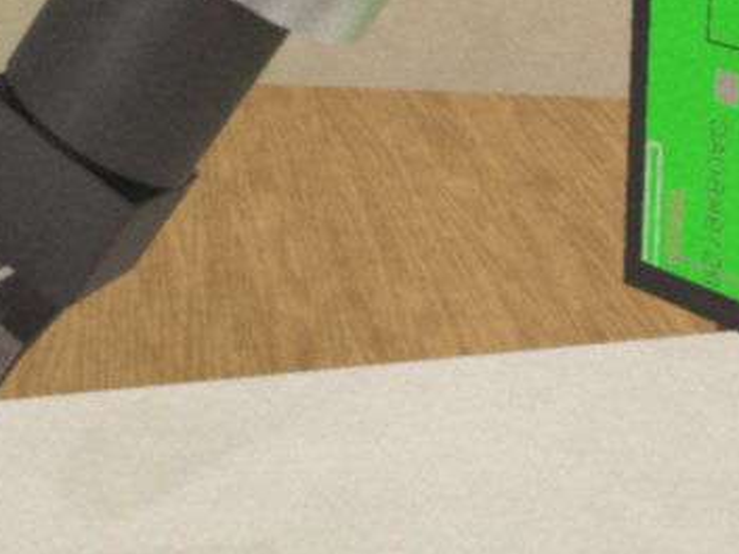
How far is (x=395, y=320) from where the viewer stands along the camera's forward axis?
248.7 cm

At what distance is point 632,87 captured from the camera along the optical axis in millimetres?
557

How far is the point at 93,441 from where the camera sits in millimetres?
679

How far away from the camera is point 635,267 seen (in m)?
0.58

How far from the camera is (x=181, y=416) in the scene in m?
0.70

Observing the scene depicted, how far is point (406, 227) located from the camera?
2817 millimetres

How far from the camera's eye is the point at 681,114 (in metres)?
0.54
